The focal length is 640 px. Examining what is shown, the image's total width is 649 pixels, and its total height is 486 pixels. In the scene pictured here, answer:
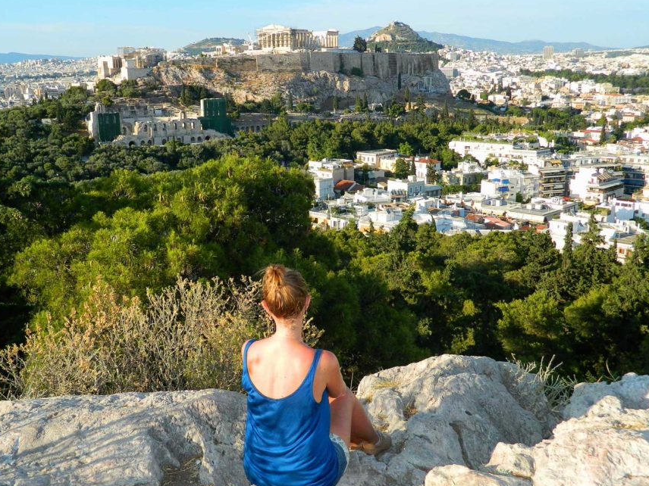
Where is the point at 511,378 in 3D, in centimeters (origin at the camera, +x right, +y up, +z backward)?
(94, -68, -329)

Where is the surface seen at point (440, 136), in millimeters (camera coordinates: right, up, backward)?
(8267, 7579, -46027)

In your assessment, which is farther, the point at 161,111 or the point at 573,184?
the point at 161,111

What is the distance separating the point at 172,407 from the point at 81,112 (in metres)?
37.0

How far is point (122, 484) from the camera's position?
2215mm

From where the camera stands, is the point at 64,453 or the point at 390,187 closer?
the point at 64,453

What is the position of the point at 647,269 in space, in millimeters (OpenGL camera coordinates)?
(7378, -596, -14932)

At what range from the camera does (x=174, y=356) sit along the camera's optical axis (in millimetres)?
3669

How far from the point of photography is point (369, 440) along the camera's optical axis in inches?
96.7

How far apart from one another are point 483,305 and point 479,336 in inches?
68.9

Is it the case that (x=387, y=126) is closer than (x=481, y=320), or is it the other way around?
(x=481, y=320)

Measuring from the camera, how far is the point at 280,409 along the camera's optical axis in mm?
2102

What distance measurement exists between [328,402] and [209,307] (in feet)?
6.03

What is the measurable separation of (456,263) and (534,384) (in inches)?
464

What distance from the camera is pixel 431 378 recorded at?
121 inches

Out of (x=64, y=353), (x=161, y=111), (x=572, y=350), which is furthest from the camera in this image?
(x=161, y=111)

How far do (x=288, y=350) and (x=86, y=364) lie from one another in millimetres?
1580

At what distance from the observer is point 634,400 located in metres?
2.99

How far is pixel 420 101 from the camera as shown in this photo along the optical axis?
60.6m

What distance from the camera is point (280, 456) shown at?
6.91 feet

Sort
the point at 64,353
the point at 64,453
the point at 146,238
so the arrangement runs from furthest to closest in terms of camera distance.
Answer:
the point at 146,238
the point at 64,353
the point at 64,453

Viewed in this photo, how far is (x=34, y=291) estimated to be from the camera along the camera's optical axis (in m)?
5.71

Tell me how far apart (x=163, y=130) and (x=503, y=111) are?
45259 millimetres
